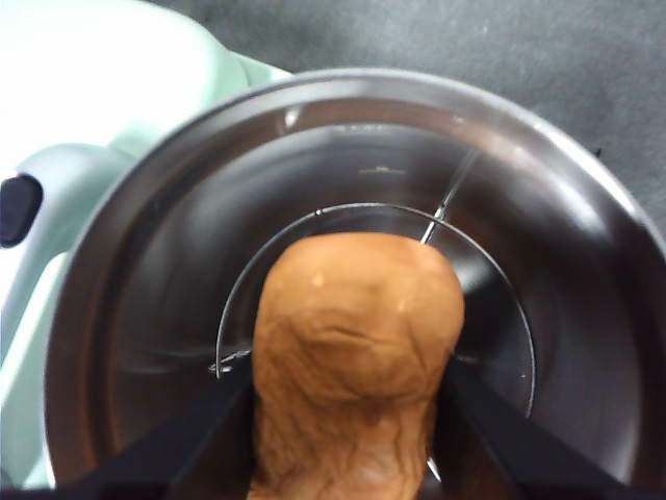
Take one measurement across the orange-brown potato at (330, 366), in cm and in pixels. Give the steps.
Actual size: about 4.0 cm
Endpoints: (254, 364), (442, 370)
Size in the image = sqrt((442 - 254)^2 + (370 - 364)^2) = 188 px
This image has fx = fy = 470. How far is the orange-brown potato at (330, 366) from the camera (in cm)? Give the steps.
Distance = focal length * actual size / size in the image = 470 * 4.0 / 188 = 10.0 cm
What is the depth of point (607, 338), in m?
0.11
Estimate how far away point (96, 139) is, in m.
0.17
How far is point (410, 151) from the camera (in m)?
0.11
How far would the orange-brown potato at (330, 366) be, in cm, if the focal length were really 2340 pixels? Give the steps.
Distance = focal length * actual size / size in the image = 2340 * 4.0 / 188 = 49.8 cm
